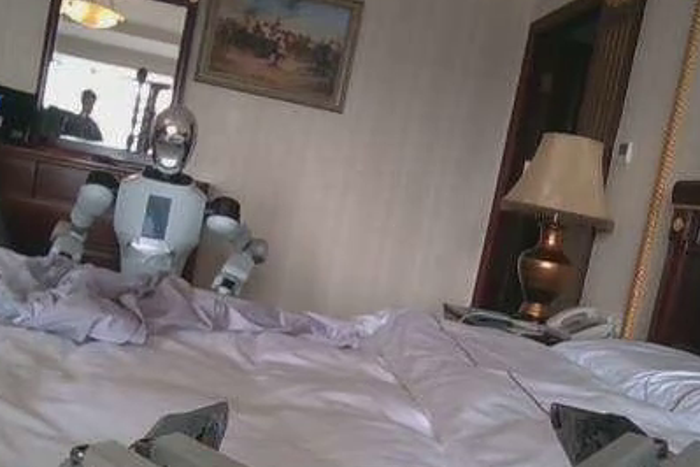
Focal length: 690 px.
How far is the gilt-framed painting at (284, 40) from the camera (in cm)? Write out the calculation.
Actual size ≈ 79.4 cm
Edges: (206, 23), (353, 55)
Size in pixels = sqrt((353 - 206)^2 + (55 - 23)^2) = 150 px
Distance = focal length * actual size / size in pixels = 690 * 79.4 / 150 = 365.2 cm
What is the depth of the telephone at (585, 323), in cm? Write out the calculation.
Actual size ≈ 22.8 cm
Edges: (546, 323), (614, 323)
Size in pixels = 614 - 546 = 68 px
Distance = focal length * actual size / size in pixels = 690 * 22.8 / 68 = 231.4 cm
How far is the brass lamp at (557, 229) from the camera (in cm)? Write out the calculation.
Actual size ≈ 60.6 cm
Edges: (548, 134), (563, 291)
Size in pixels = sqrt((563 - 548)^2 + (291 - 134)^2) = 158 px
Distance = focal length * actual size / size in pixels = 690 * 60.6 / 158 = 264.6 cm
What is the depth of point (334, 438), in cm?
86.5
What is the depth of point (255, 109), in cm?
368.7
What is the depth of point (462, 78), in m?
3.852
